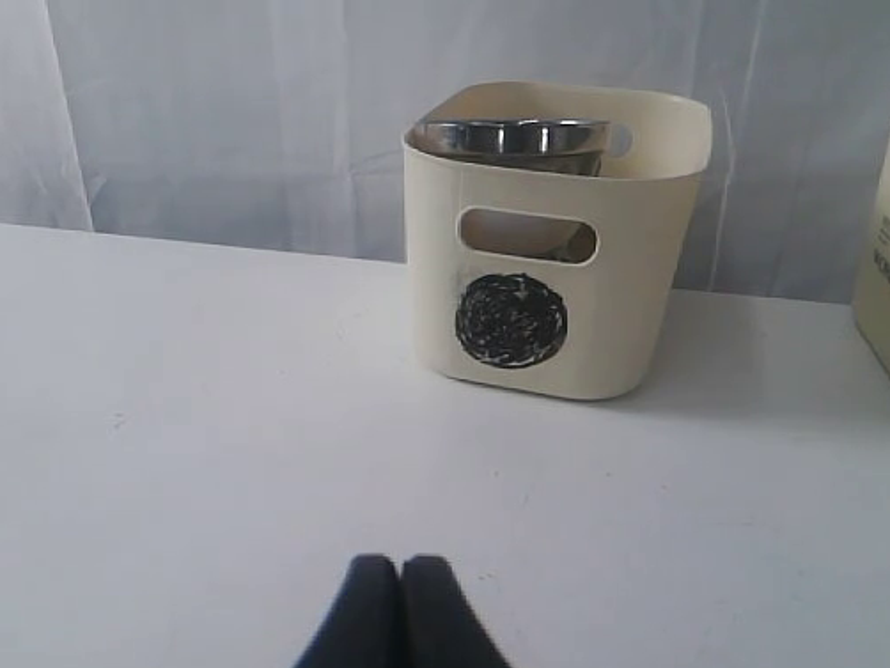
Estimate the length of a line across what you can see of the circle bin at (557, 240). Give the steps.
True size ≈ 18.0 cm
Opposite edges: (406, 228), (680, 250)
Size in pixels = √((680 - 406)² + (250 - 228)²) = 275 px
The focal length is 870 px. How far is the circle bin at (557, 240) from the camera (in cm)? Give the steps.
Depth = focal length × true size / size in pixels = 870 × 18.0 / 275 = 56.9 cm
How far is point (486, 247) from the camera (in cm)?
58.6
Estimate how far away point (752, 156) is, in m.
0.768
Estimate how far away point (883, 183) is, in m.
0.664
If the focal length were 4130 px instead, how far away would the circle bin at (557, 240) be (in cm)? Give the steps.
Depth = focal length × true size / size in pixels = 4130 × 18.0 / 275 = 270.3 cm
